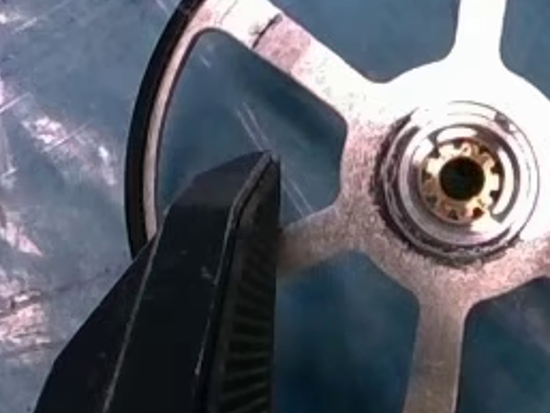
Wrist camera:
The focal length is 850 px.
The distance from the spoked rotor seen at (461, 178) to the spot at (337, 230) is 16 mm.
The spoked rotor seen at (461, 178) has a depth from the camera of 97 mm.
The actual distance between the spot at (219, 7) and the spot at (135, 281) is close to 40 mm.
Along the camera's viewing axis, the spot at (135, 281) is 76 mm out.
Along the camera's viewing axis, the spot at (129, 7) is 141 mm out.
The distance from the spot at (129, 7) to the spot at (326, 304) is 60 mm.
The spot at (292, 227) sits 110 mm from the camera.
